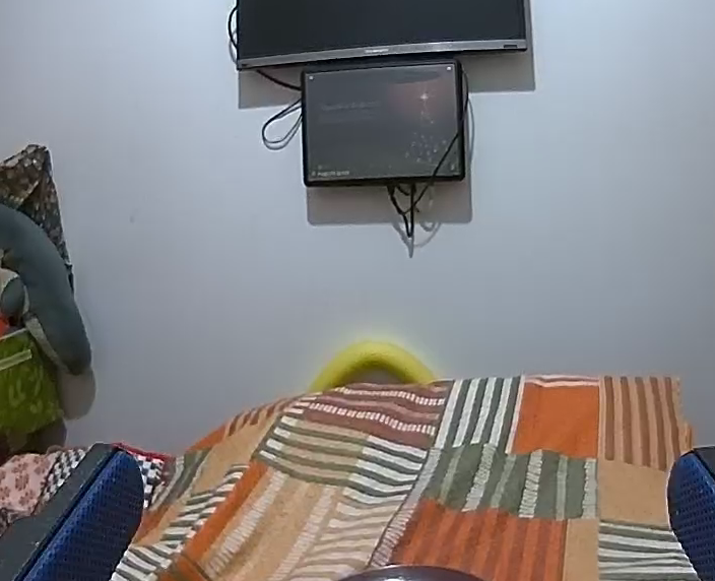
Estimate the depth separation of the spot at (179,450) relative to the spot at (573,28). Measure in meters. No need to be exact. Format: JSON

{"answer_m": 0.4}

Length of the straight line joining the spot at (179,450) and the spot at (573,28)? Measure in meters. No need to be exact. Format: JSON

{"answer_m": 1.6}

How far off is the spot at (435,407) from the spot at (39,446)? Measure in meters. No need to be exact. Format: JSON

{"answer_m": 1.4}

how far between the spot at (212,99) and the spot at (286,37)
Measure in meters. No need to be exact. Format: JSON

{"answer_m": 0.3}

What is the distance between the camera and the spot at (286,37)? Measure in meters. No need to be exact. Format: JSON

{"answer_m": 1.5}

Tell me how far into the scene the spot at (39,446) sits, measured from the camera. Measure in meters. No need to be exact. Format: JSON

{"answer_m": 1.7}

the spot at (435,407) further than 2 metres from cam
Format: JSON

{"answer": false}

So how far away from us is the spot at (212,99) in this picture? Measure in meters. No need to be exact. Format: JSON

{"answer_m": 1.6}

